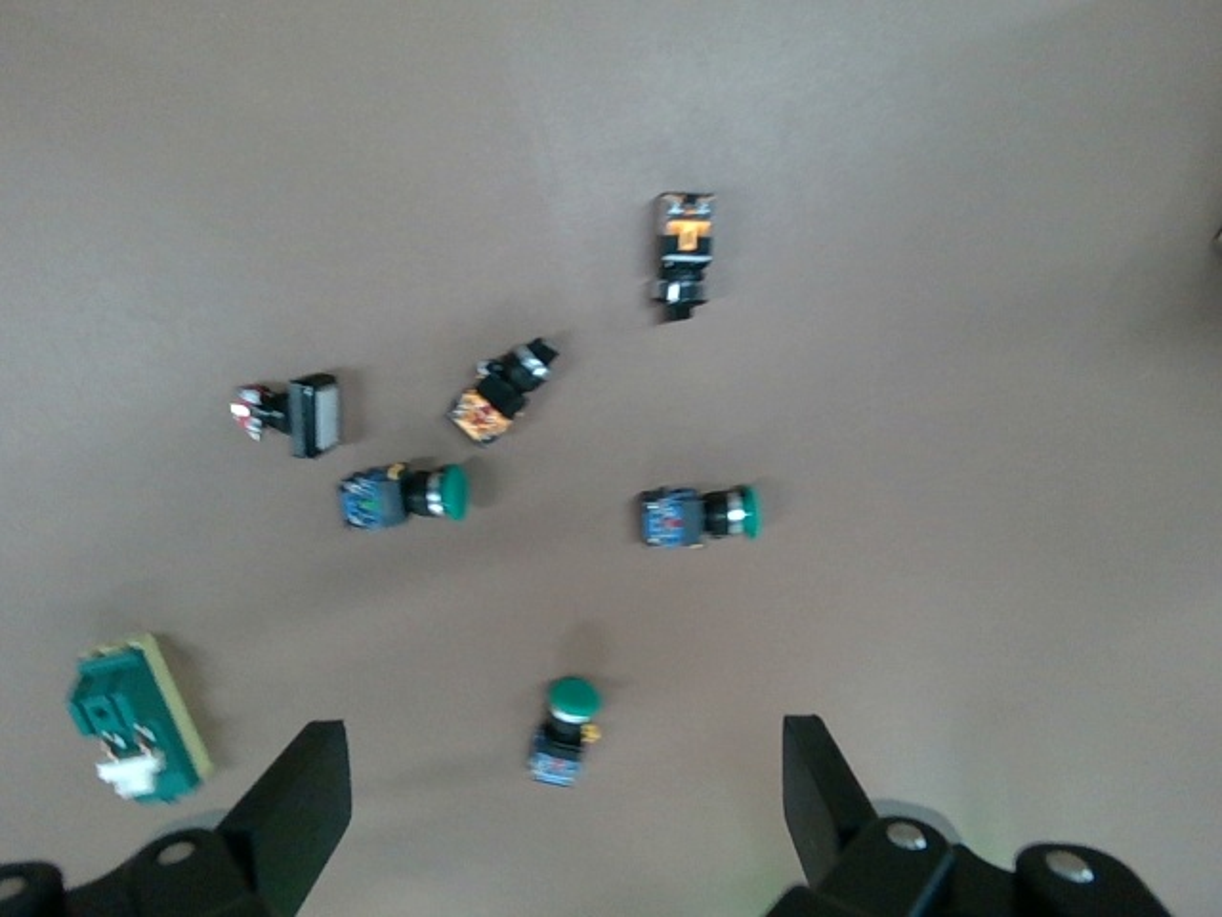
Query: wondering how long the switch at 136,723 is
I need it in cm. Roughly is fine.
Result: Approximately 12 cm
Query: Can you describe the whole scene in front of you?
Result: I see several small electrical parts scattered across a plain grey-brown surface, some with green caps and some with black or orange parts. A larger green part with a white piece lies towards the lower left. Two black gripper fingers reach in from the bottom of the view.
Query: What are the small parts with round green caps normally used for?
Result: They look like push buttons, which are normally pressed to start or control a machine or circuit.
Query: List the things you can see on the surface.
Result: Green-capped buttons, black-and-orange switches, a black part with a grey face, a larger green part
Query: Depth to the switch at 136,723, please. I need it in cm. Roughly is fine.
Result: Approximately 50 cm
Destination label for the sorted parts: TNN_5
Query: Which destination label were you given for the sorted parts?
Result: The destination label for the sorted parts is TNN_5.
